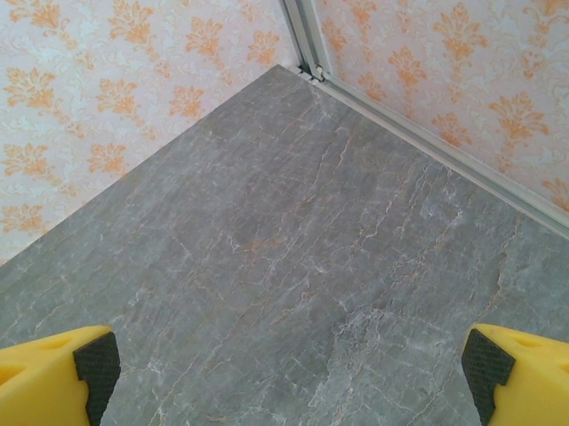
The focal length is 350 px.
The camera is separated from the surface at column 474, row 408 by 24.0 cm.
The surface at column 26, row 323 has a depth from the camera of 42.4 cm.
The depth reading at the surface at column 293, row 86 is 51.4 cm.
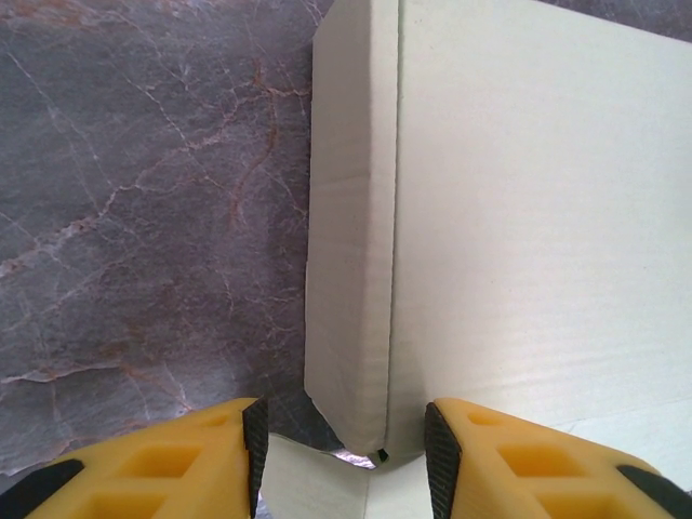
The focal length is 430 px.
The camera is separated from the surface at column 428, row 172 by 8.7 cm.
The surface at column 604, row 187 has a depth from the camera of 11.0 cm.
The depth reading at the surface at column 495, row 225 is 9.6 cm.
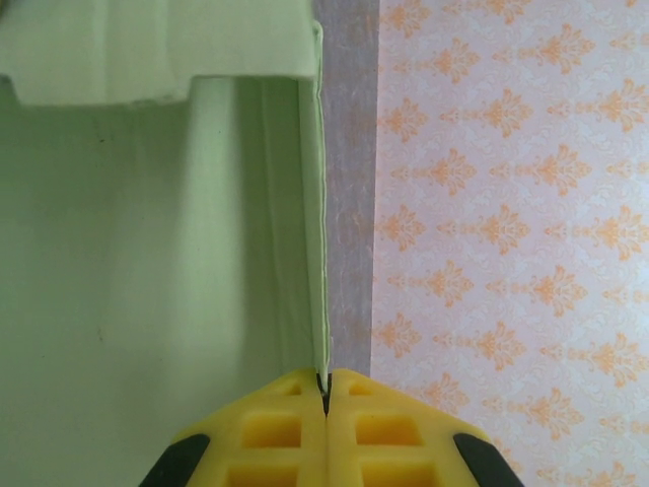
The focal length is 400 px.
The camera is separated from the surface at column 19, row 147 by 11.0 cm.
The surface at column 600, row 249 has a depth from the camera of 44.6 cm.
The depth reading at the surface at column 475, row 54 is 49.9 cm.
